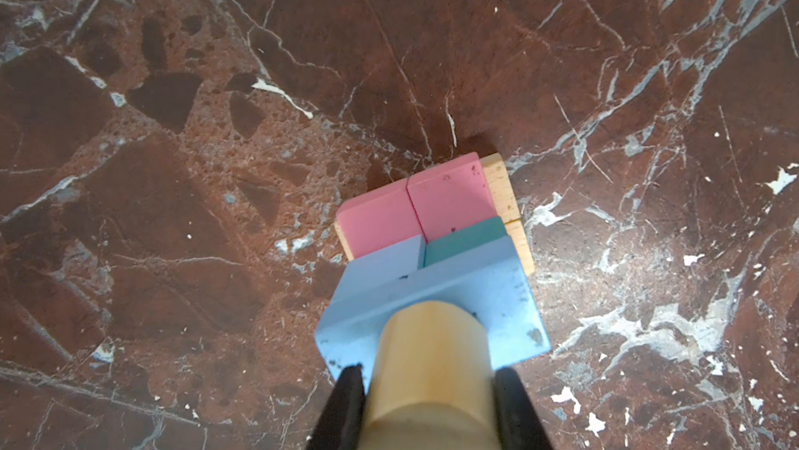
Input: my fingertips and the tower at <412, 207>: how far apart? Use a full sentence.
Output: The distance separating the tower at <412, 207> from the fingertips is 0.067 m.
Input: How far away from the fingertips is the tan cylinder at <431, 403>? Use a full sentence.
Output: The separation between the fingertips and the tan cylinder at <431, 403> measures 0.021 m.
